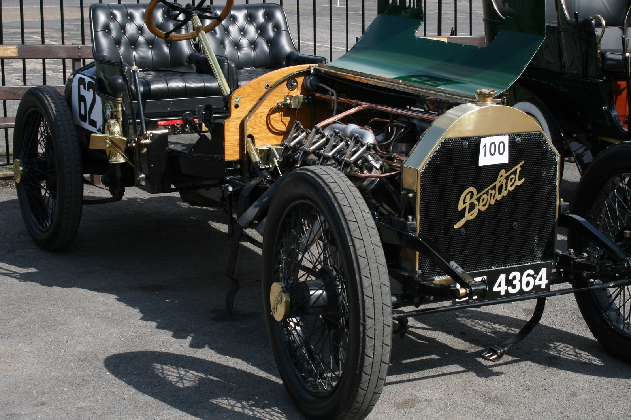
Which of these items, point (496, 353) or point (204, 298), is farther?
point (204, 298)

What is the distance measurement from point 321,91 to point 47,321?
6.41ft

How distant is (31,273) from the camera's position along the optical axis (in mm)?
4869

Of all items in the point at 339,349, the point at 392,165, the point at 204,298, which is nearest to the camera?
the point at 339,349

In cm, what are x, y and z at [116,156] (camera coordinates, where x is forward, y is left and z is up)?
(476, 121, 32)

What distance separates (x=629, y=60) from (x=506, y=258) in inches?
114

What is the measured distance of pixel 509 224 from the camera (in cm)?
325

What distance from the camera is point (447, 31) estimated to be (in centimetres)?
1816

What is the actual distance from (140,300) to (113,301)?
0.49 ft

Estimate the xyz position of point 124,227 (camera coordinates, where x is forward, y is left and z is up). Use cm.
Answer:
(584, 142, -13)

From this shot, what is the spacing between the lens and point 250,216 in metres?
3.58

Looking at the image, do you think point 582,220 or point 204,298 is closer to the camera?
point 582,220

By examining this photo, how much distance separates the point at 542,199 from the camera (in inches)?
130

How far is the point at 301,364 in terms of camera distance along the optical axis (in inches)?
126

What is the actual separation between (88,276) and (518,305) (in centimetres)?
259

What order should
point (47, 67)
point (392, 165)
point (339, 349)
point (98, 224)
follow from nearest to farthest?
point (339, 349) < point (392, 165) < point (98, 224) < point (47, 67)

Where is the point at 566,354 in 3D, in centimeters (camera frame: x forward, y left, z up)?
(369, -120, -70)

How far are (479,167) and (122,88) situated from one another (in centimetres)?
252

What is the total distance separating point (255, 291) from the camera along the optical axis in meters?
4.59

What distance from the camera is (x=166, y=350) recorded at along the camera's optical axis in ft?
12.3

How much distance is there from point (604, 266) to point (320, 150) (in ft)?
4.62

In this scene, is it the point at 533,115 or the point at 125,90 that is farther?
the point at 533,115

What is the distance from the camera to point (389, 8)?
15.3 feet
